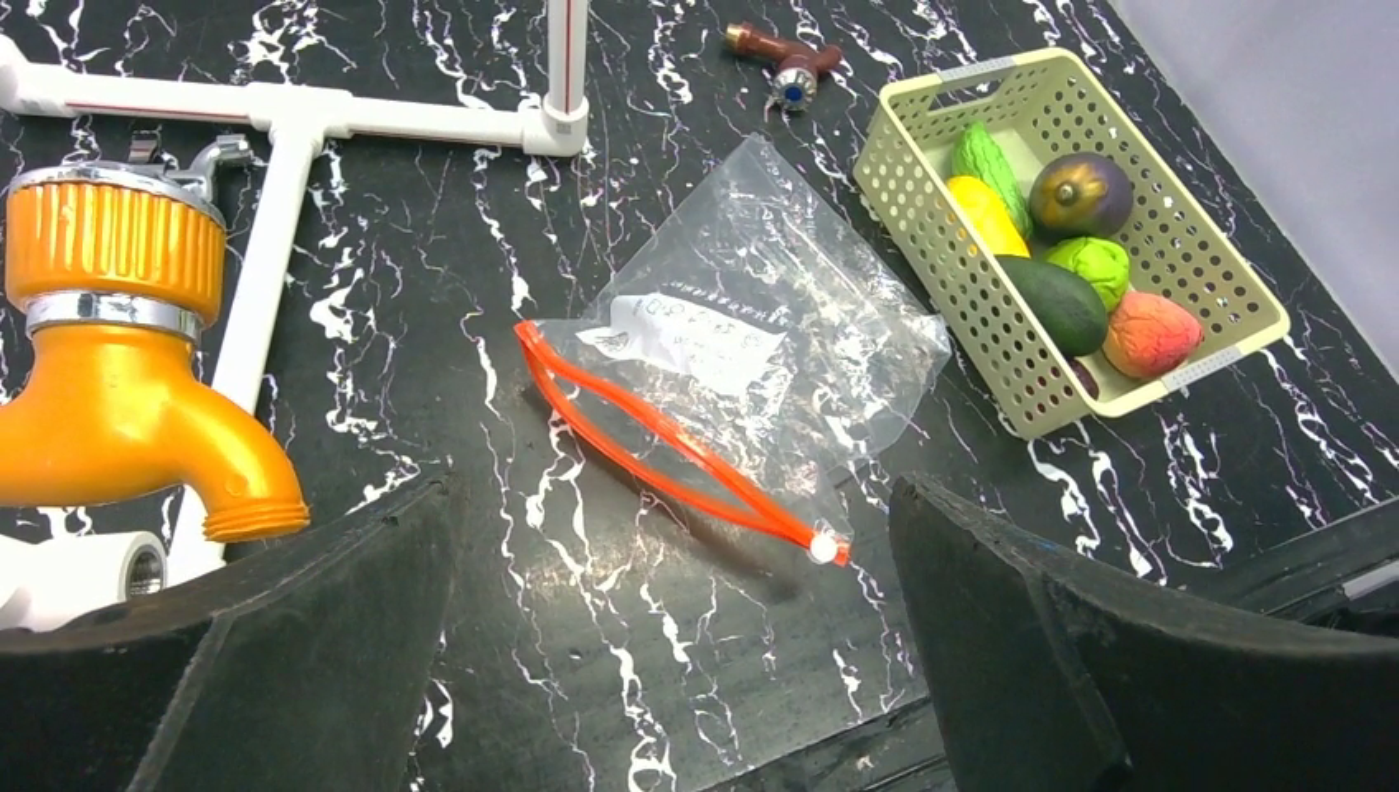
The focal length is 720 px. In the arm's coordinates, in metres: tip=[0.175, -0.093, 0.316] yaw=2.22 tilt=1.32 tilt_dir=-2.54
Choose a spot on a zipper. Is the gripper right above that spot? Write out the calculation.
Zipper: pixel (710, 464)
Going straight down, the gripper lands at: (590, 647)
Gap right in the image ≈ 0.056 m
Gap up in the image ≈ 0.089 m
Image right, in the arm's axes = (cos(yaw), sin(yaw)) = (cos(2.22), sin(2.22)) = (-0.605, 0.797)
Image up, in the arm's axes = (-sin(yaw), cos(yaw)) = (-0.797, -0.605)
Move = gap right × image right + gap up × image up = 0.056 × (-0.605, 0.797) + 0.089 × (-0.797, -0.605) = (-0.105, -0.009) m
Goal = tip + move = (0.175, -0.093) + (-0.105, -0.009) = (0.070, -0.102) m
Distance to move = √((-0.105)² + (-0.009)²) = 0.105 m
Lined up (within 0.02 m)? 0.105 ≥ 0.02, so no
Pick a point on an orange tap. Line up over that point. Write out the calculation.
Orange tap: pixel (114, 363)
Going straight down, the gripper lands at: (590, 647)
Gap right in the image ≈ -0.116 m
Gap up in the image ≈ 0.022 m
Image right, in the arm's axes = (cos(yaw), sin(yaw)) = (cos(2.22), sin(2.22)) = (-0.605, 0.797)
Image up, in the arm's axes = (-sin(yaw), cos(yaw)) = (-0.797, -0.605)
Move = gap right × image right + gap up × image up = -0.116 × (-0.605, 0.797) + 0.022 × (-0.797, -0.605) = (0.053, -0.106) m
Goal = tip + move = (0.175, -0.093) + (0.053, -0.106) = (0.228, -0.199) m
Distance to move = √(0.053² + (-0.106)²) = 0.119 m
Already lined up (within 0.02 m)? 0.119 ≥ 0.02, so no
